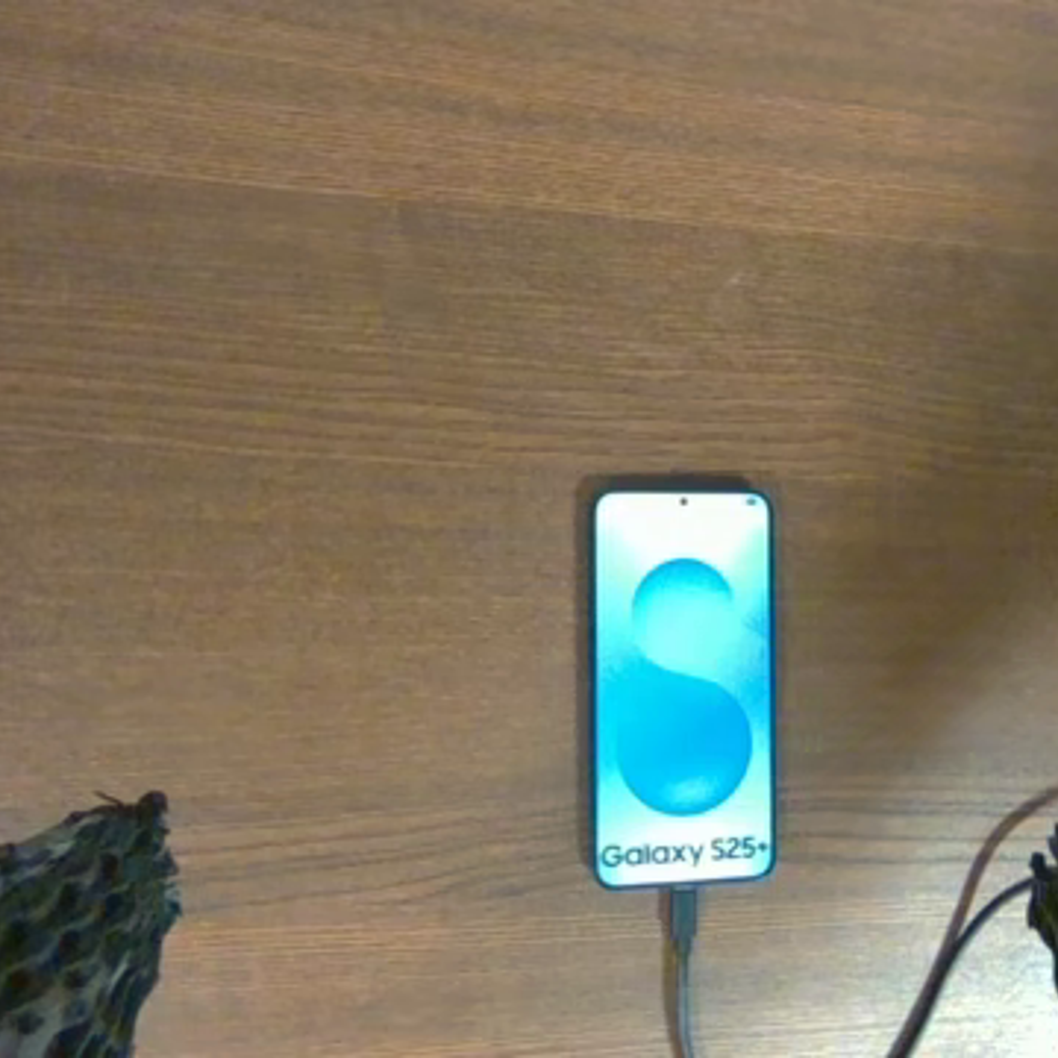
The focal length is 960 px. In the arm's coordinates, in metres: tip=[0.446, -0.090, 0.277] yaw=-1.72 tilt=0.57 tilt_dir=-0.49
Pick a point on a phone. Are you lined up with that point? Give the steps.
Phone: pixel (686, 659)
Going straight down, the gripper lands at: (468, 672)
Gap right in the picture ≈ 0.086 m
Gap up in the picture ≈ 0.006 m
Picture right, in the arm's axes = (cos(yaw), sin(yaw)) = (cos(-1.72), sin(-1.72)) = (-0.149, -0.989)
Picture up, in the arm's axes = (-sin(yaw), cos(yaw)) = (0.989, -0.149)
Move = gap right · picture right + gap up · picture up = 0.086 · (-0.149, -0.989) + 0.006 · (0.989, -0.149) = (-0.007, -0.086) m
Goal = tip + move = (0.446, -0.090) + (-0.007, -0.086) = (0.439, -0.176) m
Distance to move = √((-0.007)² + (-0.086)²) = 0.086 m
Lined up (within 0.02 m)? 0.086 ≥ 0.02, so no
